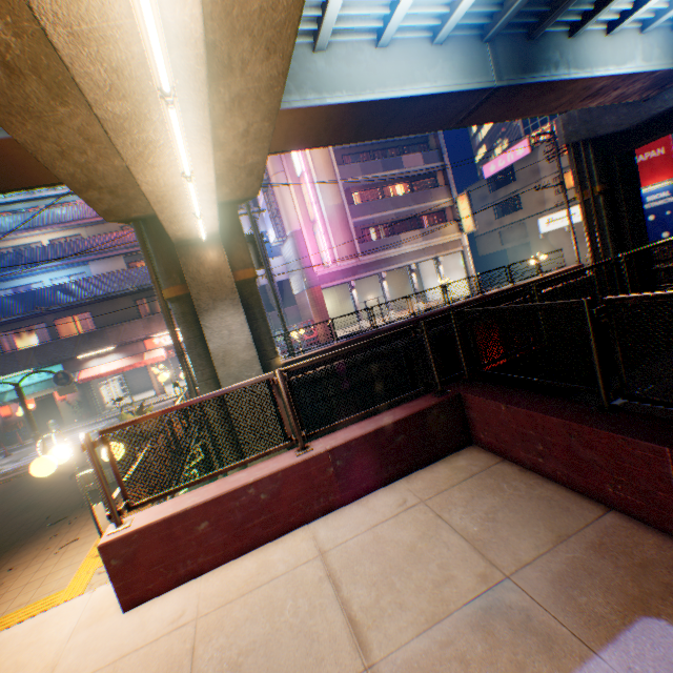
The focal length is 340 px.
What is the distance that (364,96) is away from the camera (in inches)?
342

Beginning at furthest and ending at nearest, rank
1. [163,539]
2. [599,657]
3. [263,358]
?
[263,358]
[163,539]
[599,657]

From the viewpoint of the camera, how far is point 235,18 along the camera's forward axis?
4363 millimetres

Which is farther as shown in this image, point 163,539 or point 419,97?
point 419,97

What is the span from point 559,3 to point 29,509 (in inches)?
767

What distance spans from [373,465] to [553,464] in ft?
7.78

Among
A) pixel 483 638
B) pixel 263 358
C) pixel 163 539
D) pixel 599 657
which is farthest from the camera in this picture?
pixel 263 358

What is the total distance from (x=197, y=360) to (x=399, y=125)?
33.9 ft

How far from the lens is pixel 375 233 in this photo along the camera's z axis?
97.9ft

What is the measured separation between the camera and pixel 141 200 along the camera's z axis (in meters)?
8.75

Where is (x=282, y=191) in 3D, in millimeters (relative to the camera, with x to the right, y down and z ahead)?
(-4159, -11105, 25844)

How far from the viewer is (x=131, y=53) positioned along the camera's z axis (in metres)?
3.71

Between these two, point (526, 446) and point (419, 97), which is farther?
point (419, 97)

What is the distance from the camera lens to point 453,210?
30375mm

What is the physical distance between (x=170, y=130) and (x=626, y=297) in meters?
6.43

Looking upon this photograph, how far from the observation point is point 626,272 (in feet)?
23.2

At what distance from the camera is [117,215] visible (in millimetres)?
9219

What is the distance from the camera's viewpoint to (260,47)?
4949 millimetres

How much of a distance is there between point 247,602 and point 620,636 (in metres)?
3.45

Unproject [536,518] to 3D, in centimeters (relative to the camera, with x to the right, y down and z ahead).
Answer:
(225, 205, 378)

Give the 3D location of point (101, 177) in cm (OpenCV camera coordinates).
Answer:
(-499, -338, 715)

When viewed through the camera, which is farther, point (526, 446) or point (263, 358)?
point (263, 358)

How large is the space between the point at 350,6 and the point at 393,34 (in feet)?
4.28
